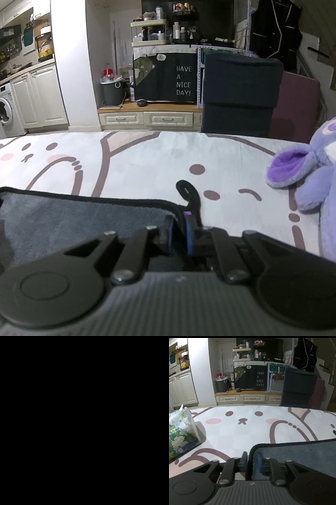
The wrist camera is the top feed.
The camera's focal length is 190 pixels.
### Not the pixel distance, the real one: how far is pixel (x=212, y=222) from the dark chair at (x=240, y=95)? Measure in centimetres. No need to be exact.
approx. 81 cm

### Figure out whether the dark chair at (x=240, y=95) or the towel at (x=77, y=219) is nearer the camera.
the towel

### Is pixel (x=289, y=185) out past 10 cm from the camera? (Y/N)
Y

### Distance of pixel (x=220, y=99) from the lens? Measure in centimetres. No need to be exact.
approx. 84 cm

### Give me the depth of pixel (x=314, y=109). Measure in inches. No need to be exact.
approx. 51 in

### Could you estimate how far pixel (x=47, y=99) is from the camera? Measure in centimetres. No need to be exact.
approx. 189 cm

